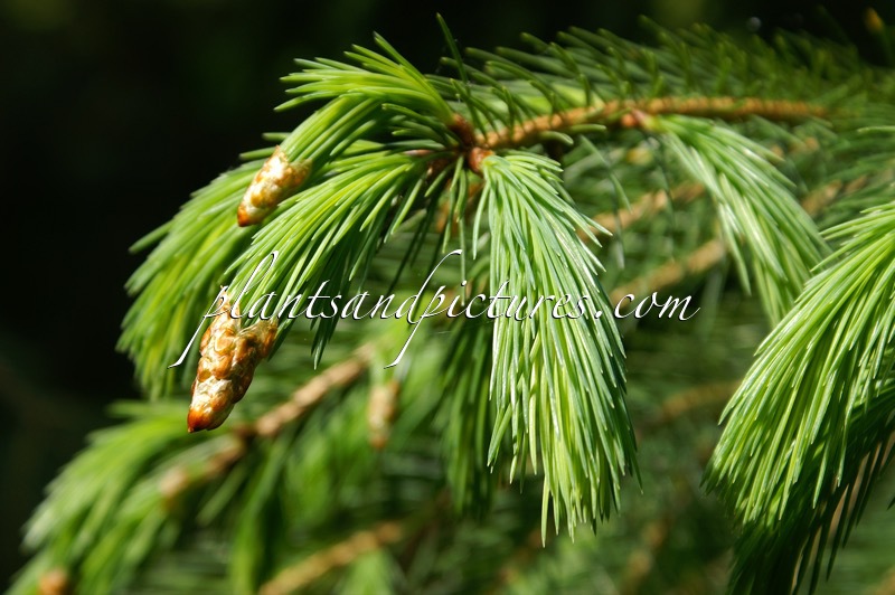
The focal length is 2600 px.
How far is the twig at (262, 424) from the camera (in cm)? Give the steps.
Edges: (161, 494), (371, 359)
True size ≈ 6.1 cm
Apparent size = √((371 − 161)² + (494 − 359)²) = 250 px
Distance = focal length × true size / apparent size = 2600 × 6.1 / 250 = 63.4 cm
